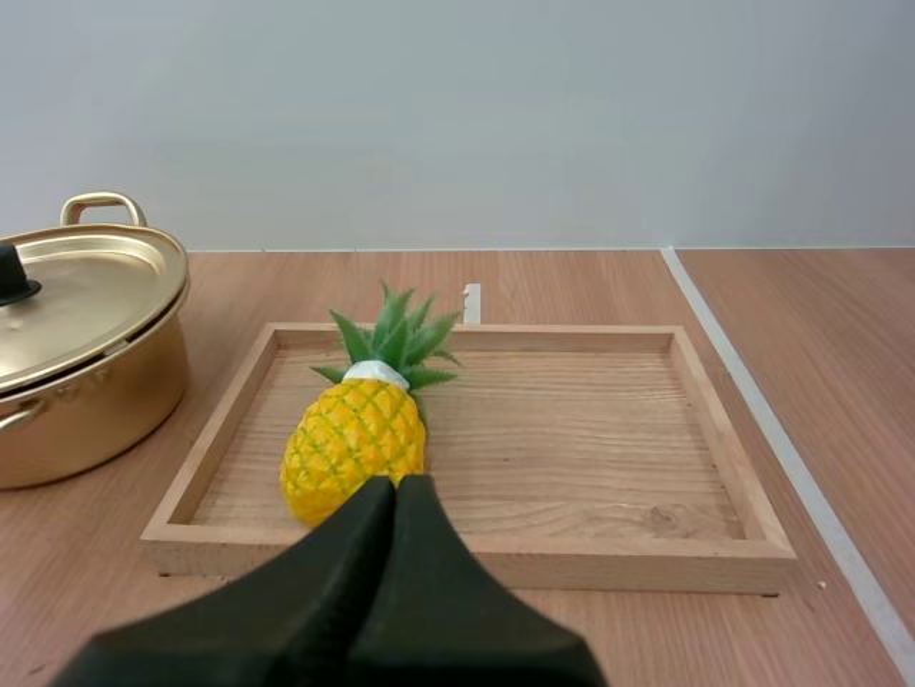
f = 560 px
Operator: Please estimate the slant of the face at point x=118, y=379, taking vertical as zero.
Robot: 17 degrees.
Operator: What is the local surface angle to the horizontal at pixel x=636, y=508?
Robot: 1 degree.
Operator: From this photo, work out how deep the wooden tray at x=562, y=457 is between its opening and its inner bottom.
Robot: 1.6 centimetres.
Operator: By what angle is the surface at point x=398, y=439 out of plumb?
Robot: 48 degrees.
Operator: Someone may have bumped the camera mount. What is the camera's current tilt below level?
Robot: 36 degrees.
